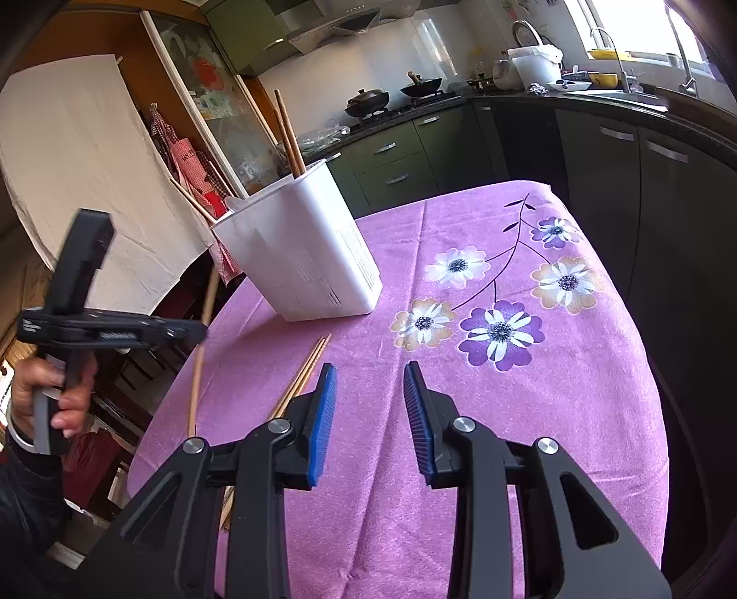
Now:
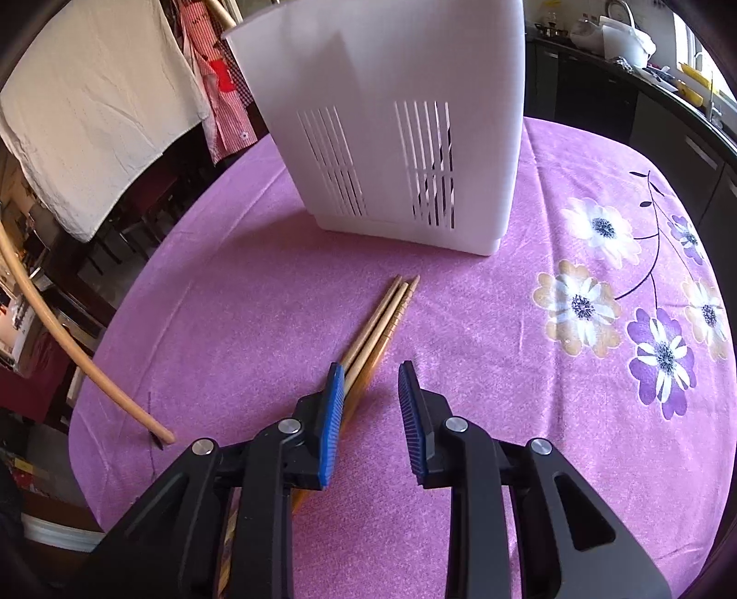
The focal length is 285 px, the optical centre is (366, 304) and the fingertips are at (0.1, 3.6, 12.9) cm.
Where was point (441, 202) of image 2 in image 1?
[328, 292]
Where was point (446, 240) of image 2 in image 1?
[343, 311]
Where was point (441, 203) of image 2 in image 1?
[328, 293]
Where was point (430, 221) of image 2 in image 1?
[329, 303]
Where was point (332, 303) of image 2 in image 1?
[291, 357]
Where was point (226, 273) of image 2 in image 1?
[238, 355]
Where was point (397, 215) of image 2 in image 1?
[315, 305]
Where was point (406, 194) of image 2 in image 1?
[312, 293]
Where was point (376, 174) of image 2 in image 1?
[296, 287]
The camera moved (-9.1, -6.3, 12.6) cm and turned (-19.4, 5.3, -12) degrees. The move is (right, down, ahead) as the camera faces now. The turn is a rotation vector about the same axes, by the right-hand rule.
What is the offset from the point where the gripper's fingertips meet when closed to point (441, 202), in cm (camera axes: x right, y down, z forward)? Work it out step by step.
Match in image 1: (328, 292)
Lens distortion: small
Without the rotation = (328, 292) rotated by (19.4, -5.3, 12) degrees = (311, 178)
Disparity in x = 311 - 441 = -130 px
Pixels from centre = 311 - 366 = -55 px
Depth = (focal length * move right - pixels from centre * move ahead) / disparity = (285 * (-9.1) - (-55) * 12.6) / (-130) = (-2593.5 - (-693)) / (-130) = -1900.5 / (-130) = 14.6 cm
Right of the camera ≈ 4.2 cm
Down from the camera ≈ -5.6 cm
From the fingertips = (right, down, depth) - fingertips = (4.2, -5.6, 14.6) - (0.1, 3.6, 12.9) = (4.1, -9.2, 1.7) cm
Would closing now pinch that exact spot? no
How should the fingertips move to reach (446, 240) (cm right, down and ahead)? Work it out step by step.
Match in image 1: (343, 311)
Lens distortion: small
Without the rotation = (343, 311) rotated by (19.4, -5.3, 12) degrees = (324, 203)
Disparity in x = 324 - 446 = -122 px
Pixels from centre = 324 - 366 = -42 px
Depth = (focal length * move right - pixels from centre * move ahead) / disparity = (285 * (-9.1) - (-42) * 12.6) / (-122) = (-2593.5 - (-529.2)) / (-122) = -2064.3 / (-122) = 16.9 cm
Right of the camera ≈ 5.0 cm
Down from the camera ≈ -4.0 cm
From the fingertips = (right, down, depth) - fingertips = (5.0, -4.0, 16.9) - (0.1, 3.6, 12.9) = (4.9, -7.6, 4.0) cm
Would closing now pinch that exact spot? no
